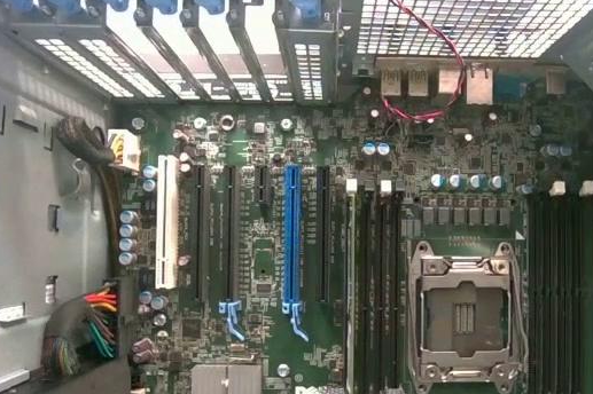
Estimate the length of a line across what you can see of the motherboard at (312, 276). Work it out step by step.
True size ≈ 30.4 cm
Edges: (138, 278), (590, 275)
Apparent size = √((590 - 138)² + (278 - 275)²) = 452 px
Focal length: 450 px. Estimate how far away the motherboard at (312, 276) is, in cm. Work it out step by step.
Distance from the camera = focal length × true size / apparent size = 450 × 30.4 / 452 = 30.3 cm
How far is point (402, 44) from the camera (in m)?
0.257
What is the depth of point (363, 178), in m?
0.302
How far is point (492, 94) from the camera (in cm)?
28.0
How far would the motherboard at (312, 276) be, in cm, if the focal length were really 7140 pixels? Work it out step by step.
Distance from the camera = focal length × true size / apparent size = 7140 × 30.4 / 452 = 480.2 cm
